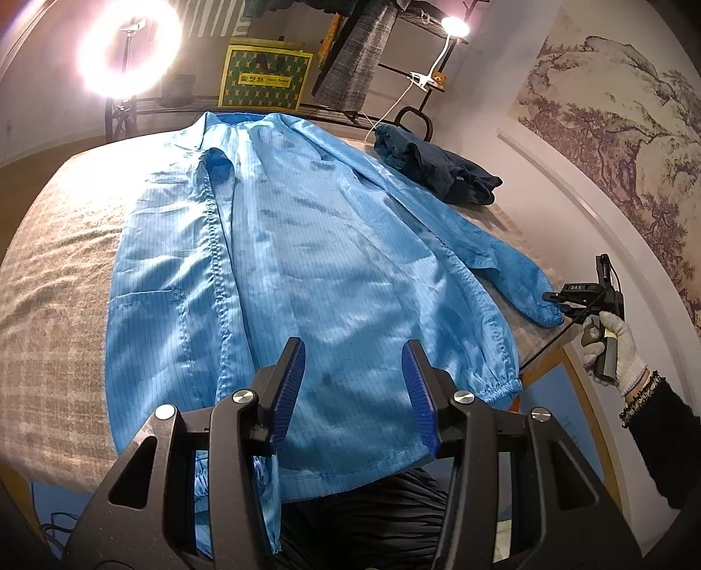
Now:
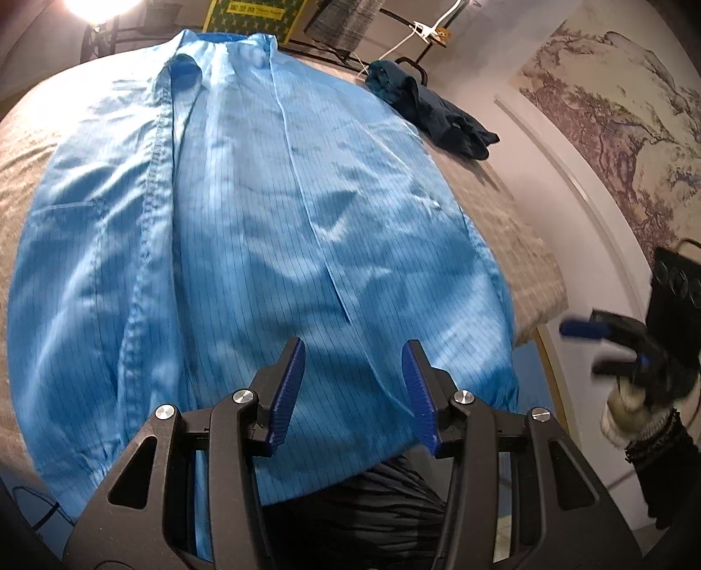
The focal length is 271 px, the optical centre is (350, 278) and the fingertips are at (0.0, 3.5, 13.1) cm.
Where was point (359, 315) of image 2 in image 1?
[383, 358]
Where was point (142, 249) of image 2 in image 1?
[221, 328]
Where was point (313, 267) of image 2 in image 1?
[346, 333]
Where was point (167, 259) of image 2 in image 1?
[243, 335]
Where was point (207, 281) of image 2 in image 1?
[271, 347]
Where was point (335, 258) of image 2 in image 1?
[362, 324]
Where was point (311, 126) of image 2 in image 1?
[333, 209]
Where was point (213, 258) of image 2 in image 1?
[273, 331]
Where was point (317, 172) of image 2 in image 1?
[343, 253]
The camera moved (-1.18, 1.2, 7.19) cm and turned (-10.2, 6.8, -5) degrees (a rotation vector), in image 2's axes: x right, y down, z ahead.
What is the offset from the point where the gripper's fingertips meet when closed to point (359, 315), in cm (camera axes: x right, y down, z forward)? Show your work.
In image 1: (383, 358)
Lens distortion: too large to triangulate
Estimated depth ≈ 18.7 cm
Right of the camera = (x - centre x) * depth / focal length = (359 - 350) * 18.7 / 271 = 0.6 cm
Down from the camera = (y - centre y) * depth / focal length = (315 - 278) * 18.7 / 271 = 2.6 cm
From the fingertips = (right, down, depth) - fingertips = (0.6, 2.6, 18.7) - (0.0, 3.5, 13.1) = (0.6, -0.9, 5.6) cm
Between the fingers? no
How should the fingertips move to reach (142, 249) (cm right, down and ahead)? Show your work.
In image 1: (221, 328)
Lens distortion: too large to triangulate
Estimated depth ≈ 12.4 cm
Right of the camera ≈ -12.3 cm
Down from the camera ≈ -1.7 cm
From the fingertips = (right, down, depth) - fingertips = (-12.3, -1.7, 12.4) - (0.0, 3.5, 13.1) = (-12.3, -5.2, -0.7) cm
Between the fingers? no
